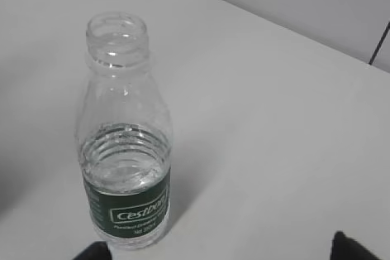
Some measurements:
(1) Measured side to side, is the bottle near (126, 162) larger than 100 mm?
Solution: No.
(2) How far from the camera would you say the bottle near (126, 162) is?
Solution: 237 mm.
